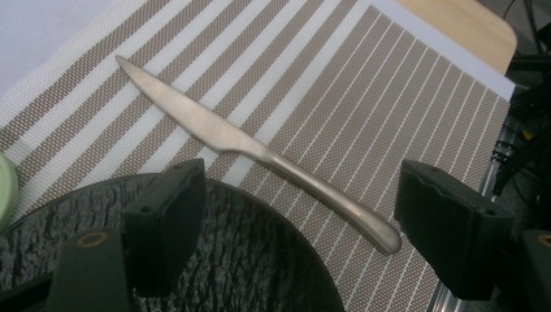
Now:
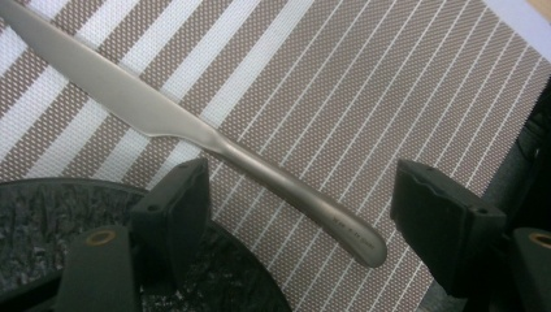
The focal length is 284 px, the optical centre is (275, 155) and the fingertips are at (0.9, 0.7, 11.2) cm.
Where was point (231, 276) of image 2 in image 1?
[286, 250]
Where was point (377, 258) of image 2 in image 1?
[394, 245]
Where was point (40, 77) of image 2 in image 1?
[146, 112]
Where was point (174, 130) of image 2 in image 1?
[235, 146]
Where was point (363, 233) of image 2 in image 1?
[381, 225]
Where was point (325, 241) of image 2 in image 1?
[351, 233]
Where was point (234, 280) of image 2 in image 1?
[287, 254]
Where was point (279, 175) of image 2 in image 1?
[313, 180]
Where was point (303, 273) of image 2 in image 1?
[336, 260]
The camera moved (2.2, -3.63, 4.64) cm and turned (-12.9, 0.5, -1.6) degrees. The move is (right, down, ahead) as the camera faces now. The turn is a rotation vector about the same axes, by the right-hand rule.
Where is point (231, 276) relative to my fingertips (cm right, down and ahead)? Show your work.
Match in image 1: (286, 250)
Lens distortion: small
With the camera's turn undone = (286, 250) rotated by (12.9, -0.5, 1.6) degrees = (281, 183)
Shift in y = 183 - 276 = -93 px
Pixels from centre = 183 - 155 = 28 px
Depth = (focal length × move down - pixels from centre × move ahead) / shift = (284 × (-3.63) - 28 × 4.64) / (-93) = (-1030.92 - 129.92) / (-93) = -1160.84 / (-93) = 12.5 cm
Right of the camera = (x - centre x) × depth / focal length = (231 - 275) × 12.5 / 284 = -1.9 cm
Down from the camera = (y - centre y) × depth / focal length = (276 - 155) × 12.5 / 284 = 5.3 cm
Offset = (right, down, depth) - fingertips = (-1.9, 5.3, 12.5) - (0.9, 0.7, 11.2) = (-2.8, 4.6, 1.3) cm
If I closed now, would that point be between the fingertips? no
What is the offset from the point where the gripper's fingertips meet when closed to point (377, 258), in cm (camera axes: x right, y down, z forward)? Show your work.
Match in image 1: (394, 245)
Lens distortion: small
With the camera's turn undone = (394, 245) rotated by (12.9, -0.5, 1.6) degrees = (384, 181)
Shift in y = 181 - 258 = -77 px
Pixels from centre = 181 - 155 = 26 px
Depth = (focal length × move down - pixels from centre × move ahead) / shift = (284 × (-3.63) - 26 × 4.64) / (-77) = (-1030.92 - 120.64) / (-77) = -1151.56 / (-77) = 15.0 cm
Right of the camera = (x - centre x) × depth / focal length = (377 - 275) × 15.0 / 284 = 5.4 cm
Down from the camera = (y - centre y) × depth / focal length = (258 - 155) × 15.0 / 284 = 5.4 cm
Offset = (right, down, depth) - fingertips = (5.4, 5.4, 15.0) - (0.9, 0.7, 11.2) = (4.5, 4.7, 3.8) cm
If I closed now, would that point be between the fingertips? no
